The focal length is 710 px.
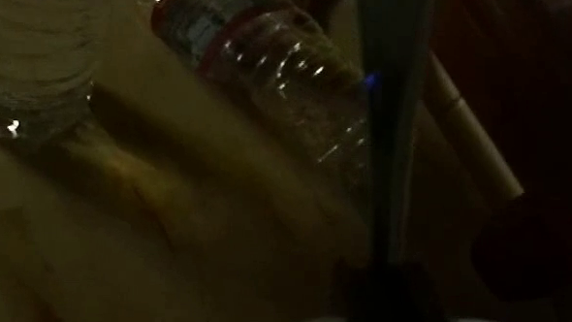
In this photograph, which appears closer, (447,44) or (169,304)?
(447,44)

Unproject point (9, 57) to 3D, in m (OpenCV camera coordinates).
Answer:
(-0.108, -0.040, 0.278)

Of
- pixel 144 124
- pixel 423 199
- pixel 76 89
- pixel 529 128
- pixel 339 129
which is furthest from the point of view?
pixel 423 199

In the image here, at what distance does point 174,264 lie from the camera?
1.067 feet

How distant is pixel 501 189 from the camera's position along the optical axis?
17.31 inches

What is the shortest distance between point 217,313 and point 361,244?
95 millimetres

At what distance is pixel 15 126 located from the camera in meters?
0.315

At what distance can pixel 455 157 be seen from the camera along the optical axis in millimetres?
446

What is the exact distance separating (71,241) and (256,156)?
113mm

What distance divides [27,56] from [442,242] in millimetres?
243

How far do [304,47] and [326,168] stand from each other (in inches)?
2.65

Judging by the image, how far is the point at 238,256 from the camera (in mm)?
343

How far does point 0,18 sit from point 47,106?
0.055 meters

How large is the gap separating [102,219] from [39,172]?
36mm

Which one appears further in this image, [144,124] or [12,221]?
[144,124]

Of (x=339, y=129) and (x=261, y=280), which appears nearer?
(x=261, y=280)

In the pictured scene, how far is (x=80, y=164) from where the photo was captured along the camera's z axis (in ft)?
1.093

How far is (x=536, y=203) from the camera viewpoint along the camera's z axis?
26.5cm

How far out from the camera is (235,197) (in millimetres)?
360

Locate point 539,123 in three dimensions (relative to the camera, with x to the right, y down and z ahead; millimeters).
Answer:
(90, -13, 262)

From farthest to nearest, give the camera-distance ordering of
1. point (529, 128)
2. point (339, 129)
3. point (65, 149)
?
point (339, 129) > point (65, 149) > point (529, 128)

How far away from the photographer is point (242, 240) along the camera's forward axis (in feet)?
1.144

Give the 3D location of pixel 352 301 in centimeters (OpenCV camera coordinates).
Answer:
(1.4, 2.9, 14.7)
